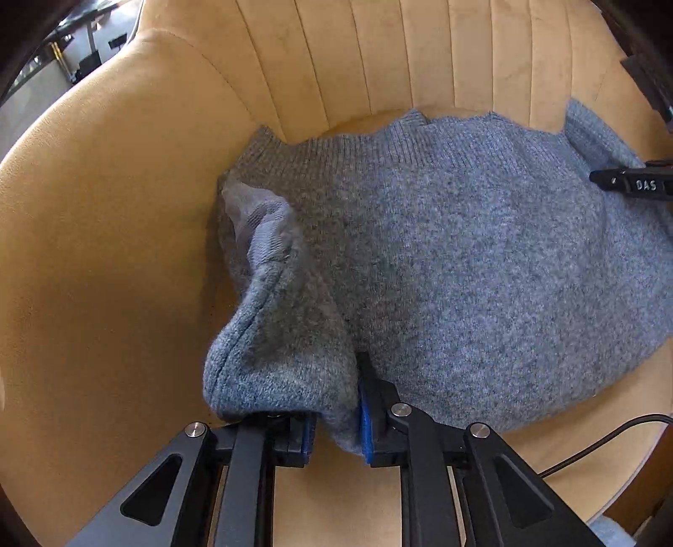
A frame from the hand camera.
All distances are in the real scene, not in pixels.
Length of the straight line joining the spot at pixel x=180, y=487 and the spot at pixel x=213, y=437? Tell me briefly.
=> 1 in
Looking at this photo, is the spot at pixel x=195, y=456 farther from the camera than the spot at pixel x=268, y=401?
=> No.
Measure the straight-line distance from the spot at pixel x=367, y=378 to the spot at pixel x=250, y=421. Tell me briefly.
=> The distance is about 2 in.
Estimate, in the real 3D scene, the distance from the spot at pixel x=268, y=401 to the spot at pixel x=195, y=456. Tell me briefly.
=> 1 in or so.
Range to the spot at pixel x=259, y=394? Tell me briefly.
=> Depth: 3 in.
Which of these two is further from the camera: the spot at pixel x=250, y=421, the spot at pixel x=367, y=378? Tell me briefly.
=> I'd go with the spot at pixel x=367, y=378.
